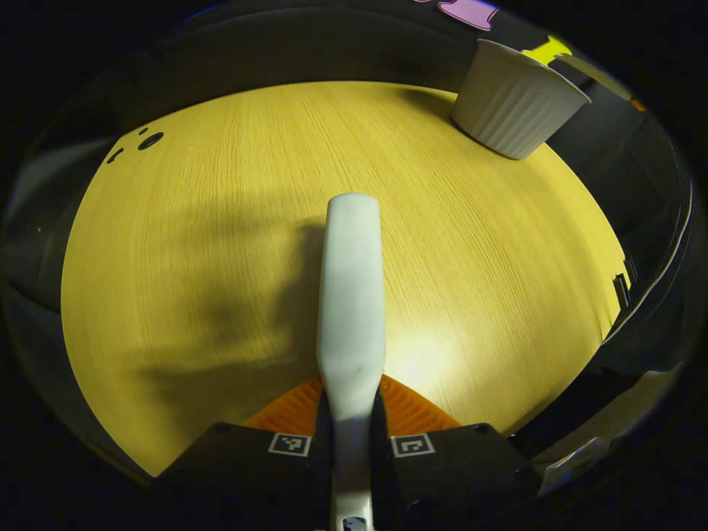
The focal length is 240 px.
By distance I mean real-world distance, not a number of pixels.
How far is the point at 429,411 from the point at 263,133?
0.323 metres

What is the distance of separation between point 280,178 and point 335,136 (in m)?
0.098

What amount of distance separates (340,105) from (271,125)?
112mm

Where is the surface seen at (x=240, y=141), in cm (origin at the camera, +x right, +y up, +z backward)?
(-13.1, 16.7, -21.7)

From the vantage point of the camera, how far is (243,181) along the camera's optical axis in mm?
197

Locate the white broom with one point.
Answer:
(351, 295)

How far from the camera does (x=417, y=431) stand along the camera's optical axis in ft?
0.234

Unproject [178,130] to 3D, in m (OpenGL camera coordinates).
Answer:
(-0.251, 0.224, -0.214)

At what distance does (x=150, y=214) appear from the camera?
170mm

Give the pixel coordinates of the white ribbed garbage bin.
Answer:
[515,103]

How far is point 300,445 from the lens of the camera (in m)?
0.058

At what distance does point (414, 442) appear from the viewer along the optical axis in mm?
62

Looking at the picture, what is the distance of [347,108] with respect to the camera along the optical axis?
0.873ft

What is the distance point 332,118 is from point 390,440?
35.0cm

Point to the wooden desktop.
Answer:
(209, 243)

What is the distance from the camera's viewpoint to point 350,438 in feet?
0.270

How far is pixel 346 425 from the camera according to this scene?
8.7 cm
